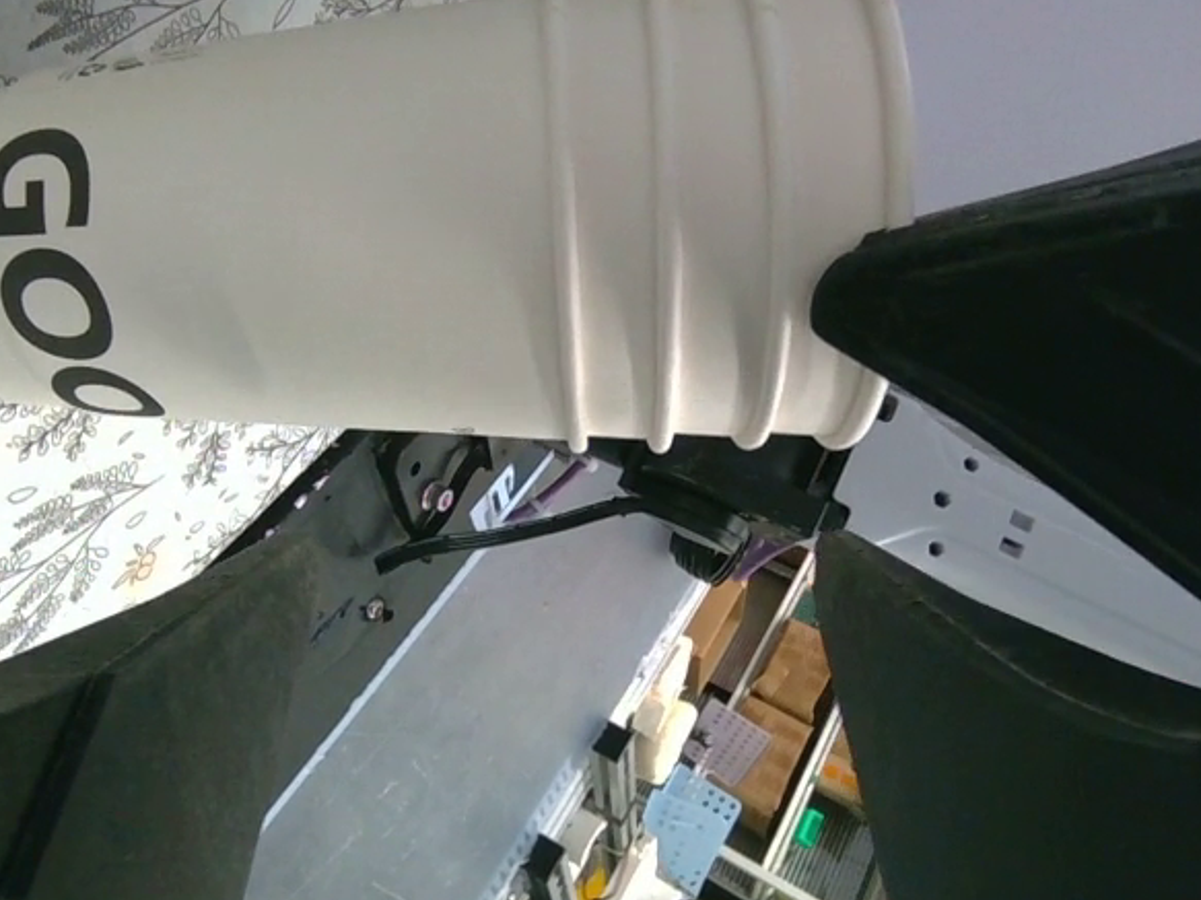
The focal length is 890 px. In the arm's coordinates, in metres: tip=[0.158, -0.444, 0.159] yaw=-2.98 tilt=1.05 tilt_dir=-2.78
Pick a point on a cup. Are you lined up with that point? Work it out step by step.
Cup: pixel (483, 215)
Going straight down, the gripper lands at: (37, 305)
Error right in the image ~ 0.009 m
Error up in the image ~ 0.050 m
Image right, in the arm's axes = (cos(yaw), sin(yaw)) = (cos(-2.98), sin(-2.98)) = (-0.987, -0.161)
Image up, in the arm's axes = (-sin(yaw), cos(yaw)) = (0.161, -0.987)
Move = error right * image right + error up * image up = 0.009 * (-0.987, -0.161) + 0.050 * (0.161, -0.987) = (-0.001, -0.051) m
Target = tip + move = (0.158, -0.444) + (-0.001, -0.051) = (0.157, -0.495) m
Length of the move = sqrt((-0.001)**2 + (-0.051)**2) = 0.051 m
Lined up (within 0.02 m)? 0.051 >= 0.02, so no
